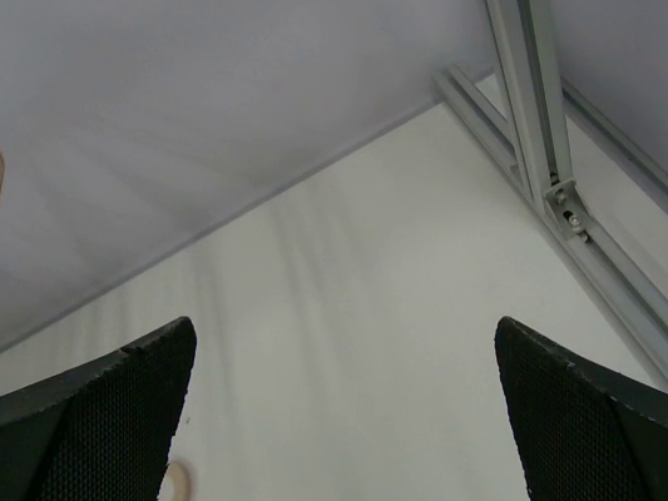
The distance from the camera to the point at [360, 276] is 63.4 centimetres.
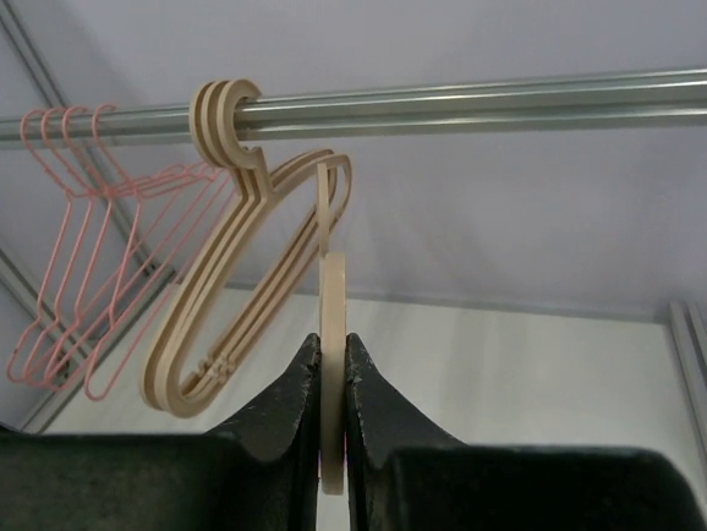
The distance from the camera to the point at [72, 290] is 94.0 centimetres.
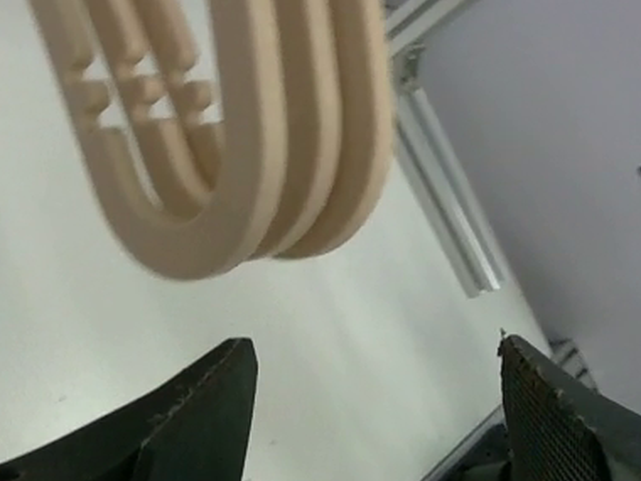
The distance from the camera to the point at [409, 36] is 71.6 centimetres.
